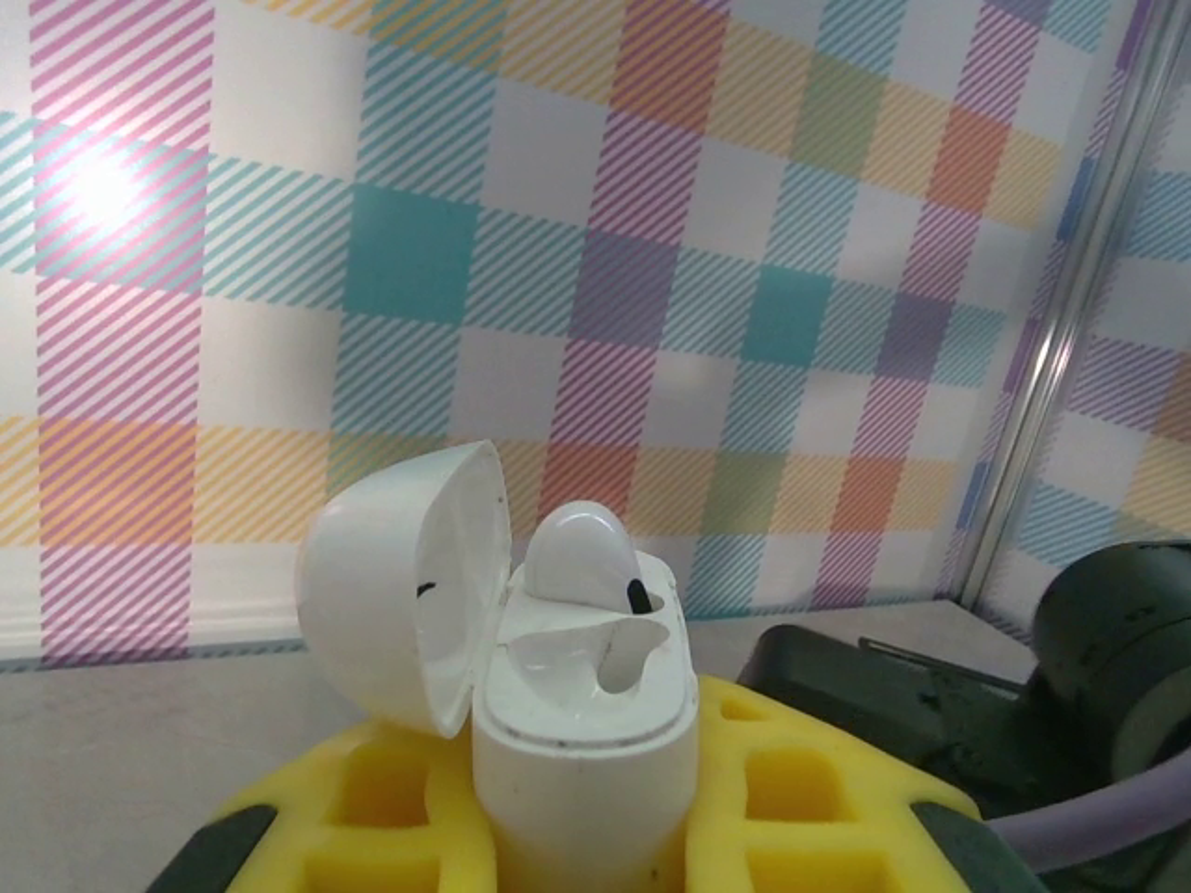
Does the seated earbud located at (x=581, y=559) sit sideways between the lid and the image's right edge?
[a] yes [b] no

[a]

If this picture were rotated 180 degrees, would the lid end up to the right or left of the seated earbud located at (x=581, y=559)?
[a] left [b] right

[b]

